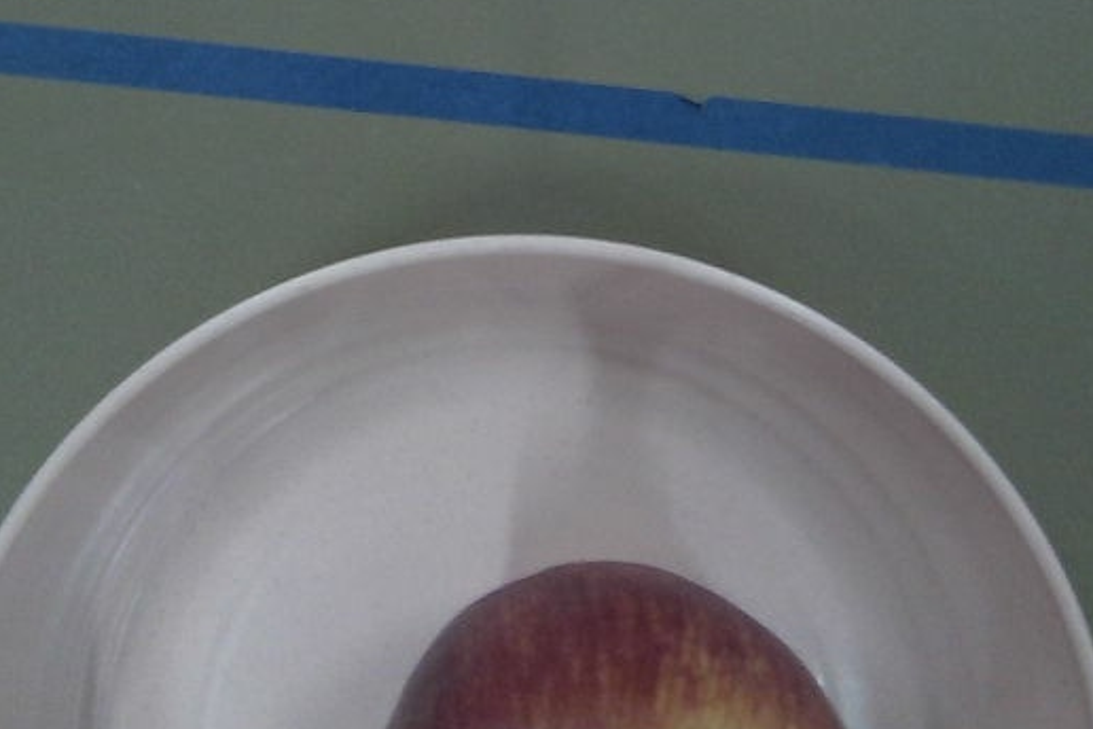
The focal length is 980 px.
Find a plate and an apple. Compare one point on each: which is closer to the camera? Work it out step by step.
Plate: pixel (422, 424), depth ≈ 18.1 cm
Apple: pixel (592, 653), depth ≈ 13.8 cm
Comparison: 13.8 < 18.1
Closer to the camera: apple
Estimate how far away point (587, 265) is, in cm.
16.3
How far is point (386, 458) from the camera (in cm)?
18.3
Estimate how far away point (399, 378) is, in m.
0.18
